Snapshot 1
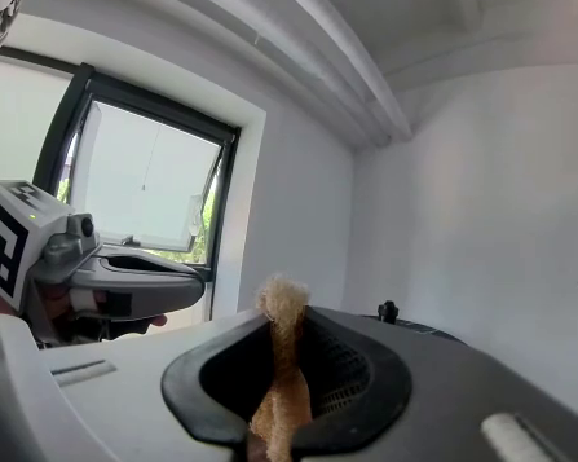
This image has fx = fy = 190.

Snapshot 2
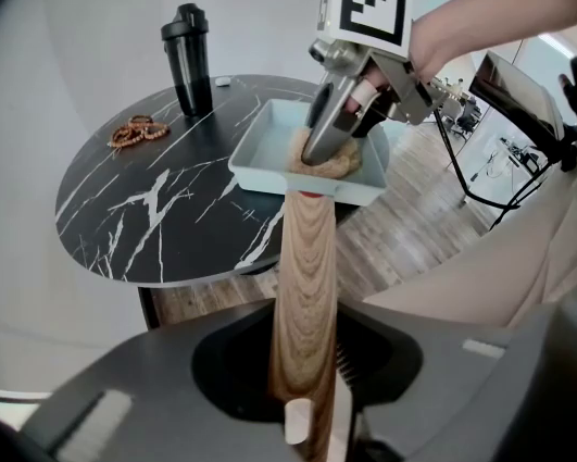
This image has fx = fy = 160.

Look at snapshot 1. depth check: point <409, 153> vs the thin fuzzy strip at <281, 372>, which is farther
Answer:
point <409, 153>
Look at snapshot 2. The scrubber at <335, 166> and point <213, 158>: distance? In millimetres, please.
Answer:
166
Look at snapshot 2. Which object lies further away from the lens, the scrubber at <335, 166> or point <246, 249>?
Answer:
scrubber at <335, 166>
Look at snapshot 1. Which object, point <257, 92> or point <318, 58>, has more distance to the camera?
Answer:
point <257, 92>
